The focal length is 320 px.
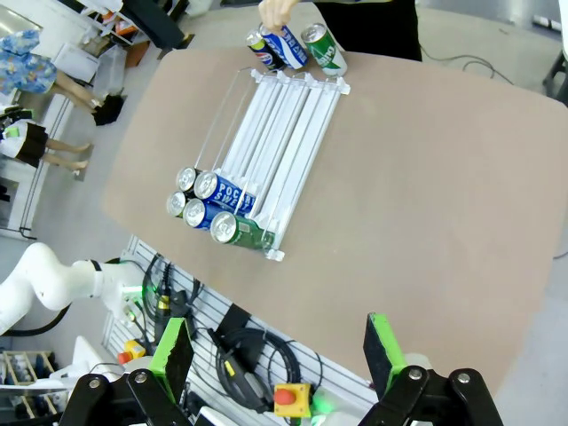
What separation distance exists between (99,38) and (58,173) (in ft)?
5.634

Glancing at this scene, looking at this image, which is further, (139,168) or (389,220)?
(139,168)

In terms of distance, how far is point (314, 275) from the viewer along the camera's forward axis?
583mm

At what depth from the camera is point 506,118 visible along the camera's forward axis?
0.463 metres

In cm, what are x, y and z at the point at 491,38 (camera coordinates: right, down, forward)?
(111.2, -98.9, 128.5)

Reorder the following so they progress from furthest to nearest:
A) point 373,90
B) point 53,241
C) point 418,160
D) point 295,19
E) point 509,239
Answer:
point 53,241 > point 295,19 > point 373,90 > point 418,160 > point 509,239

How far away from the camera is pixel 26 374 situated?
218.5 centimetres

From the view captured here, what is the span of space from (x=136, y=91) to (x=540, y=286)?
3166 mm

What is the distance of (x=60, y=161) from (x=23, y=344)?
2.880 metres

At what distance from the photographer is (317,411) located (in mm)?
649

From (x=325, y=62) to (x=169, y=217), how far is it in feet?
1.725

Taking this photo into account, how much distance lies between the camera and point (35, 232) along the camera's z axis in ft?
11.137

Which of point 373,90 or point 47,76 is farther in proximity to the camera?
point 47,76

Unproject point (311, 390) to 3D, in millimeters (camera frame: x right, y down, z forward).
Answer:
(62, 392, 682)

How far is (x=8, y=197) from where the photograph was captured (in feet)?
10.249

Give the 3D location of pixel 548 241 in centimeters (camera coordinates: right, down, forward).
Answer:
(43.0, 3.3, 40.2)

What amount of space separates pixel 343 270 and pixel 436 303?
174 mm

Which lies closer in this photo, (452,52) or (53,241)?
(452,52)

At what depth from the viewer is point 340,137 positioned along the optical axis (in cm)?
60.8

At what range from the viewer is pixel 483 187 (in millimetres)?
471

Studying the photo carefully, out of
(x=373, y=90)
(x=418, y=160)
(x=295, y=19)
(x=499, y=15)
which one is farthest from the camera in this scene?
(x=295, y=19)

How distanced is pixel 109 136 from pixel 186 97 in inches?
94.18

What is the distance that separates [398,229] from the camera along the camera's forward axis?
52.8 cm
